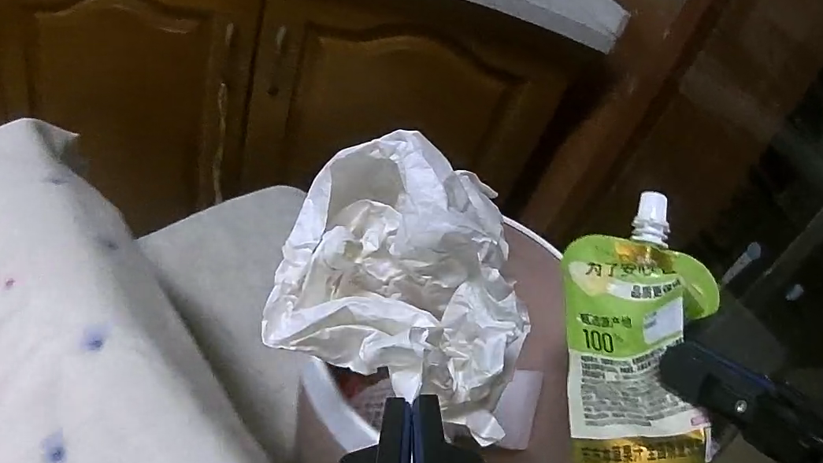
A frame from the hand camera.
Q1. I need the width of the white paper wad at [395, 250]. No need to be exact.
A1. Probably around 0.08 metres.

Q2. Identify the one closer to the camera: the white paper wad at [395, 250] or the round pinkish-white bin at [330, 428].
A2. The white paper wad, by the look of it.

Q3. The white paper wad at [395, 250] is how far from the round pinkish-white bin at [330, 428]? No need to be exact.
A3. About 0.14 metres.

